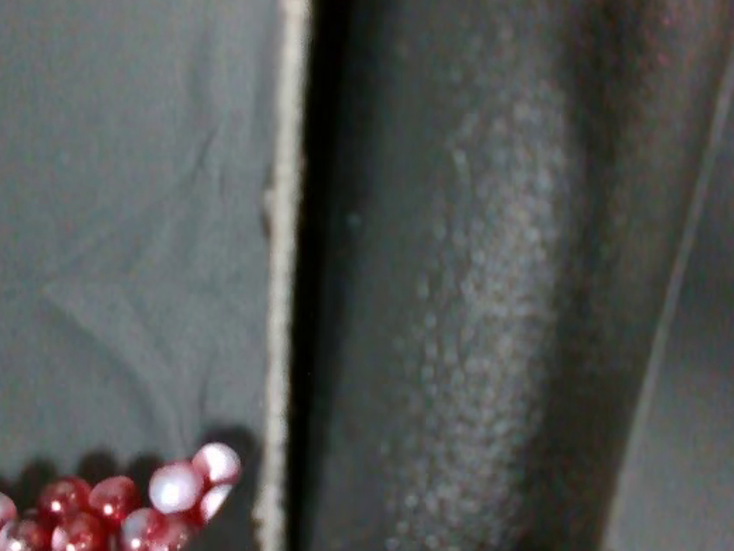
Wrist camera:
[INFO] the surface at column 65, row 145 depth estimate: 36.5 centimeters
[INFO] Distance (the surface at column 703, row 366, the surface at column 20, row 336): 26.4 centimeters
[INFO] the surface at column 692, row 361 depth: 31.6 centimeters
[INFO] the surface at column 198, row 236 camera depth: 34.8 centimeters
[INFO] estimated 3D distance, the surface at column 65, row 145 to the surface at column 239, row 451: 15.3 centimeters
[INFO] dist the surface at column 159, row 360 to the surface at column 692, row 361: 20.1 centimeters
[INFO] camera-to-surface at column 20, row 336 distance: 34.6 centimeters
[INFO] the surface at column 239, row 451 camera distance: 32.5 centimeters
